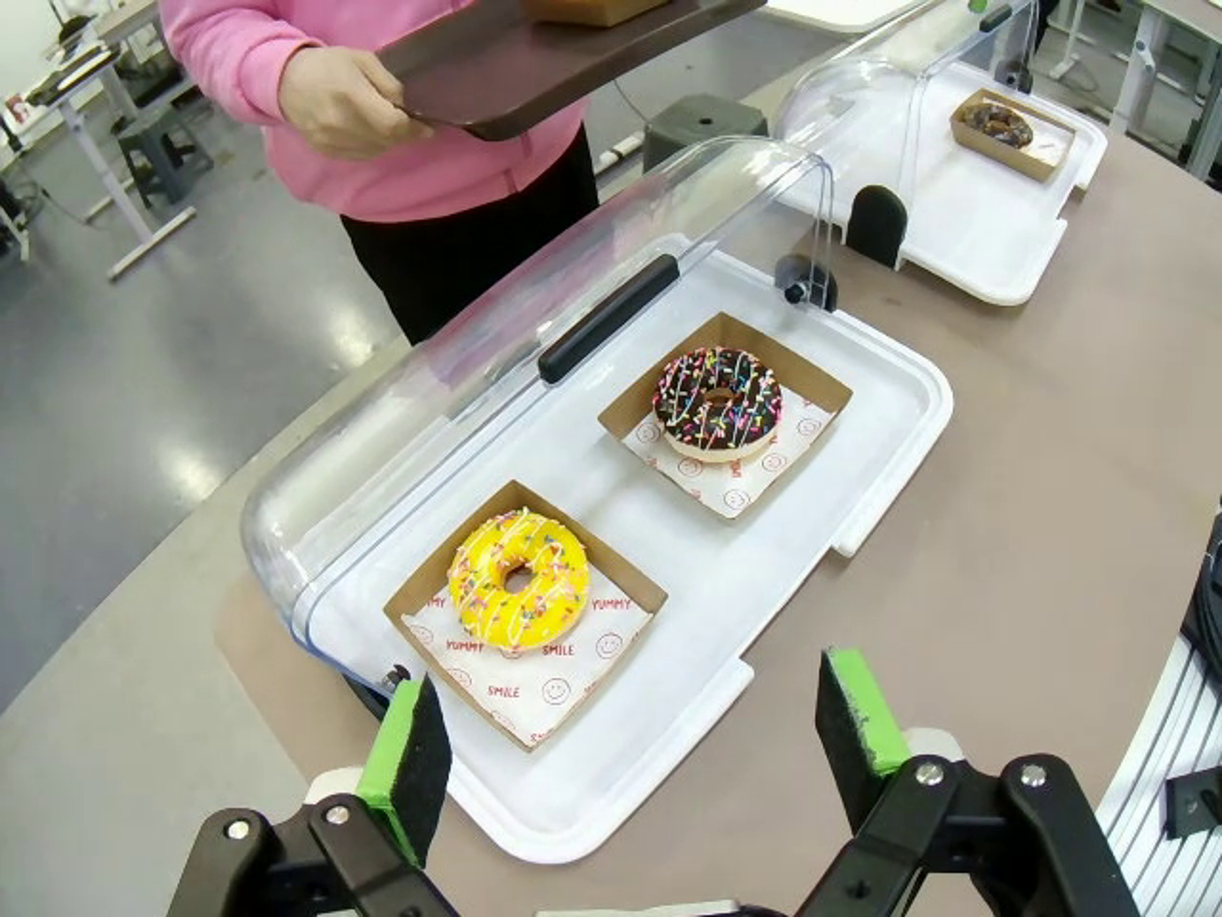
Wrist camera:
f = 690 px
**Question:** Is the sprinkled donut at (715, 396) small enough across to fit a 20 cm opening?
**Answer:** Yes.

**Question:** The yellow donut at (527, 619) less wide than 6 cm?
**Answer:** No.

**Question:** What distance is the yellow donut at (527, 619) from the camera at?
**Answer:** It's roughly 42.2 cm from the lens.

